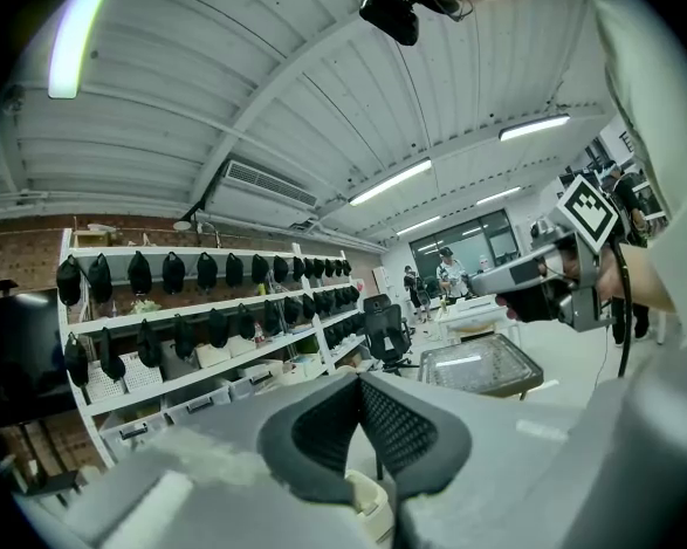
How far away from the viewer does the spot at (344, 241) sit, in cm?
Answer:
It's roughly 361.1 cm from the lens.
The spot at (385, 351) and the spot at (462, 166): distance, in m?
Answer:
3.116 m or so.
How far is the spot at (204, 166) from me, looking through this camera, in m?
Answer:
Its depth is about 1.310 m.
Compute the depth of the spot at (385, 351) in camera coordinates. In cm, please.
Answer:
191.0 cm, roughly.
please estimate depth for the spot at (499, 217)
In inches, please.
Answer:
Depth: 149.1 in.
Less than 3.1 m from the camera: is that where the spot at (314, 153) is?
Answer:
yes
